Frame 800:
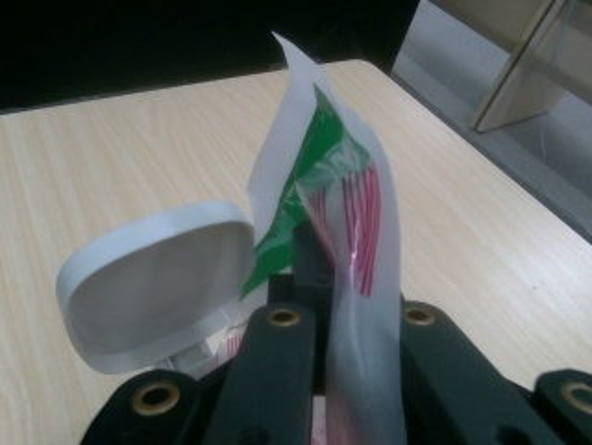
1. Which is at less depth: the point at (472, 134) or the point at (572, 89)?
Should be the point at (572, 89).
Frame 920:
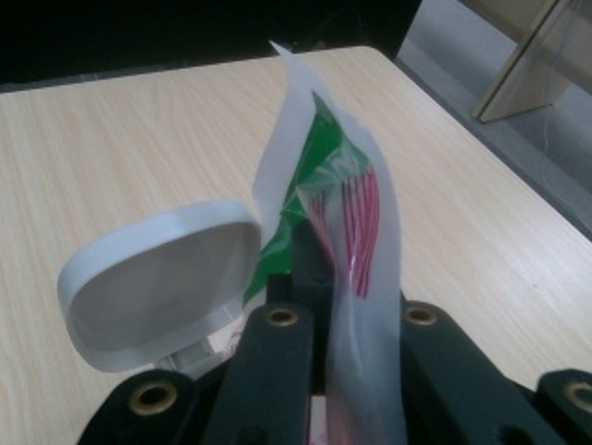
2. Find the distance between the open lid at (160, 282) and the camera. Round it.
Its depth is about 14 centimeters.
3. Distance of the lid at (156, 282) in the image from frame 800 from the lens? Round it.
About 14 centimeters.
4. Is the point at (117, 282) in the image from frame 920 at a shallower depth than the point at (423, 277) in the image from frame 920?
Yes.
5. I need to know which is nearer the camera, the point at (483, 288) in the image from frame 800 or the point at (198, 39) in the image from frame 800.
The point at (483, 288) in the image from frame 800 is in front.
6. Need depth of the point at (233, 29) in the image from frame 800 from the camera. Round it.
I'd estimate 94 centimeters.
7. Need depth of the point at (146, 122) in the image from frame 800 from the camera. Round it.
The point at (146, 122) in the image from frame 800 sits about 43 centimeters away.
